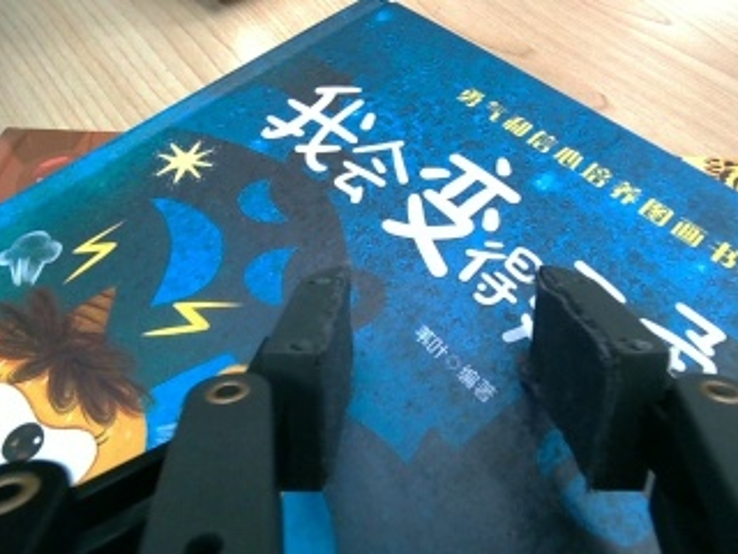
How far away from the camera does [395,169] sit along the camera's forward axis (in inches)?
5.58

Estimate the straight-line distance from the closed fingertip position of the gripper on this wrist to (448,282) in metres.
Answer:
0.011

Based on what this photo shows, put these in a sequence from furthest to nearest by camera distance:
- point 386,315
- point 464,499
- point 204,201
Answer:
1. point 204,201
2. point 386,315
3. point 464,499

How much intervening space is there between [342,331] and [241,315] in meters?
0.047

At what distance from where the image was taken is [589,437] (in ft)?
0.233

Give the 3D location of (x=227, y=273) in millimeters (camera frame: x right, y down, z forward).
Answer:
(-35, -1, 129)

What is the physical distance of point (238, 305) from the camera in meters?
0.124

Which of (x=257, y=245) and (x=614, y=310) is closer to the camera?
(x=614, y=310)

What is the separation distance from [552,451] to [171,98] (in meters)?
0.197

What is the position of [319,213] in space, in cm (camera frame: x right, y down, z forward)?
(-1.3, -1.7, 13.6)

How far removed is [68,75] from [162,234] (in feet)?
0.458

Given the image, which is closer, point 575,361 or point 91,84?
point 575,361

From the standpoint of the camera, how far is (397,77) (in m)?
0.163

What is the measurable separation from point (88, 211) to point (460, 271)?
10.4 cm

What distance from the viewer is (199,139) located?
15.5 centimetres

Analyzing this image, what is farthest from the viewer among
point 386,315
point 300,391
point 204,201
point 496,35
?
point 496,35

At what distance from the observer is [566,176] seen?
13.5cm

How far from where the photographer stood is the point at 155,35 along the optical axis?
0.777 feet

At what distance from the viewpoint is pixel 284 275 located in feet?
0.416

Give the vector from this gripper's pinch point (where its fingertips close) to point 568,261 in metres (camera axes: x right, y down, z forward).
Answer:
(0.033, -0.010, 0.010)

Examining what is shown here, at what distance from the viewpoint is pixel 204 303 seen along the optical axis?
0.125m

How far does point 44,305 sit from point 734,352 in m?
0.163

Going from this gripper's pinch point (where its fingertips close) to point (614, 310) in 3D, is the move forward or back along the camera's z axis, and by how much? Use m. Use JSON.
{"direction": "back", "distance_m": 0.036}

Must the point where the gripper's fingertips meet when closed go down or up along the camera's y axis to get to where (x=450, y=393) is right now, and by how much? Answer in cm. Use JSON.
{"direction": "down", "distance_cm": 1.9}

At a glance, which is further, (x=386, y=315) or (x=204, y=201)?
(x=204, y=201)

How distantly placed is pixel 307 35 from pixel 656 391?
0.163 meters

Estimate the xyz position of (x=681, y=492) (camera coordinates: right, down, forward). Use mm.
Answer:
(39, 27, 60)
